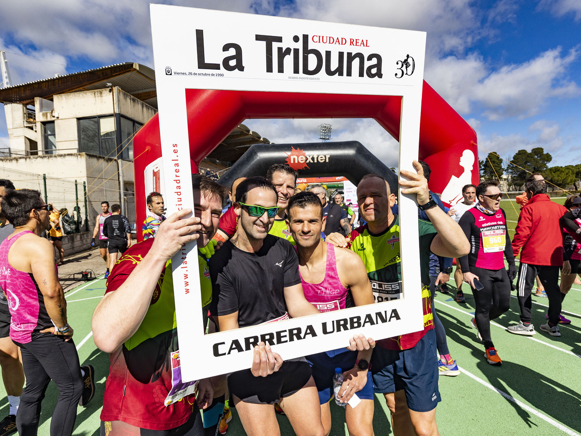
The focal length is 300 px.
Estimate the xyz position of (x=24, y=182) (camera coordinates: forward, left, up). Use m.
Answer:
(11.19, 10.10, 1.35)

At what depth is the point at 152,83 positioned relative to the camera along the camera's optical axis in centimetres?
1913

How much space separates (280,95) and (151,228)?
237 centimetres

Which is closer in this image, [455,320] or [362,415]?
[362,415]

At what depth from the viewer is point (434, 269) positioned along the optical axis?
472 centimetres

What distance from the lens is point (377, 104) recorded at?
166 cm

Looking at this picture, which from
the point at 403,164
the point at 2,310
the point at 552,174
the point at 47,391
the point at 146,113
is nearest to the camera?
the point at 403,164

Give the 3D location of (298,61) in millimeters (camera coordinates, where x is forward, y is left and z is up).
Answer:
(1313, -36, 692)

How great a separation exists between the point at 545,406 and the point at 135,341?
3.82m

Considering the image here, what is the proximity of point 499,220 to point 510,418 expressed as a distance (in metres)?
2.23

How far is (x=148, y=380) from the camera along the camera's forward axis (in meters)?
1.48

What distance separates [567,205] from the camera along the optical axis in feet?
17.9

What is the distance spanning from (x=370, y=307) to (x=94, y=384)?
11.6ft

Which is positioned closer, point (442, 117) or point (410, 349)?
point (410, 349)

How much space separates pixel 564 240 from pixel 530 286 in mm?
894

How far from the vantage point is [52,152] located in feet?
56.7

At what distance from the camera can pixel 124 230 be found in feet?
25.7

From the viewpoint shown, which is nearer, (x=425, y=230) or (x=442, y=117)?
(x=425, y=230)

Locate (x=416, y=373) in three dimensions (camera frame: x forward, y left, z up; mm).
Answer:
(2102, -897, -1104)

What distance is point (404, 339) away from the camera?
2.12m

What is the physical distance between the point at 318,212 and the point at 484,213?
299cm

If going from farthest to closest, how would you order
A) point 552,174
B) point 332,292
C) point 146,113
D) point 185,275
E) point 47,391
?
point 552,174 → point 146,113 → point 47,391 → point 332,292 → point 185,275

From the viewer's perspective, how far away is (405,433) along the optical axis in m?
2.29
